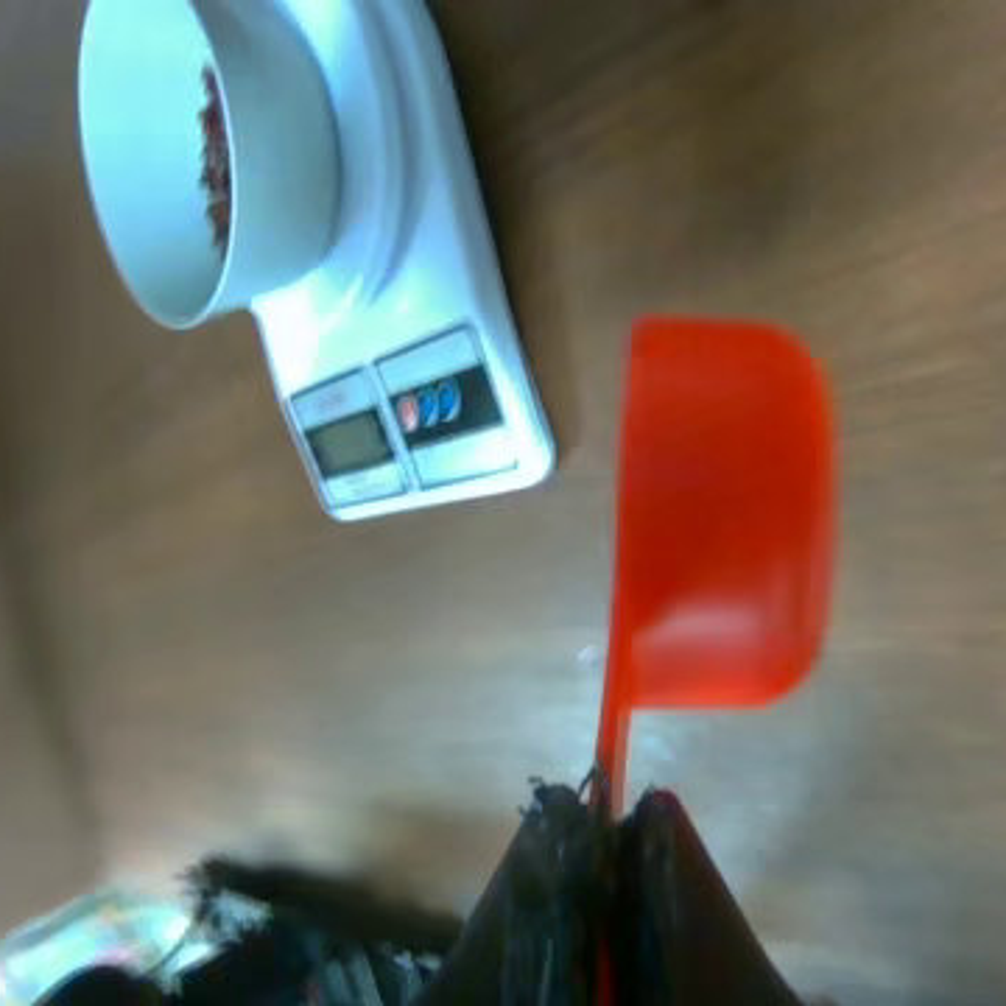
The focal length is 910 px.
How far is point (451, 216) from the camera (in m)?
0.317
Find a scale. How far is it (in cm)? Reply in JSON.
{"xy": [387, 331], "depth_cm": 35.5}
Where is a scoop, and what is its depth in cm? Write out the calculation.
Pixel: (727, 498)
Opposite edges: (616, 564), (828, 581)
Size in pixels = √((828 - 616)² + (581 - 564)²) = 213 px
True size ≈ 2.7 cm
Depth = focal length × true size / size in pixels = 910 × 2.7 / 213 = 11.5 cm
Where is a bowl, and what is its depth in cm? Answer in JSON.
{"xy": [149, 238], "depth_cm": 36.1}
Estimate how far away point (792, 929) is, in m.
0.318
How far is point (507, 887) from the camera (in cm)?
7.0
